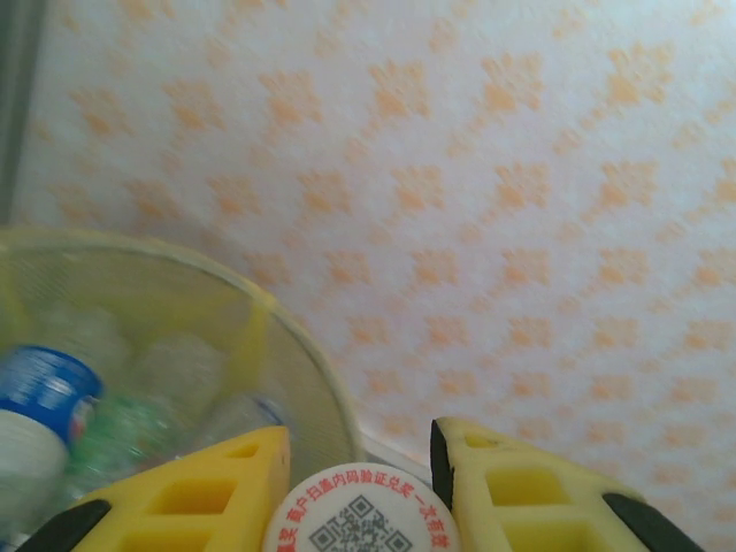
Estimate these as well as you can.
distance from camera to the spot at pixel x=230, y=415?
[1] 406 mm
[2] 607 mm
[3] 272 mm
[3] 272 mm
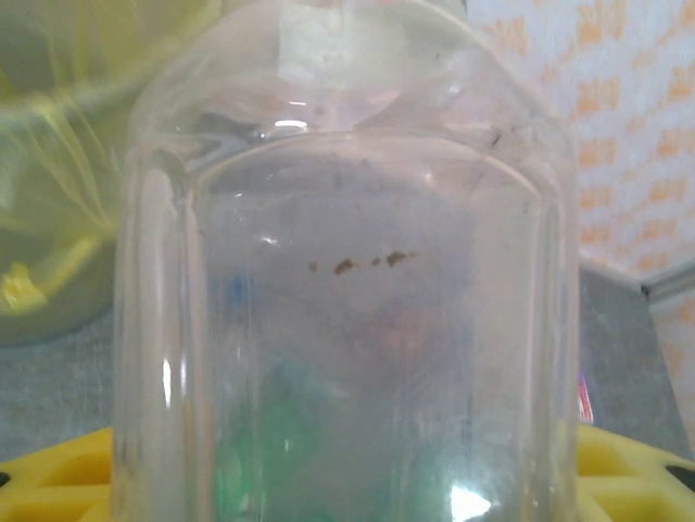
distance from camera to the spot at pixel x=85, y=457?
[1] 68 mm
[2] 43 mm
[1] 68 mm
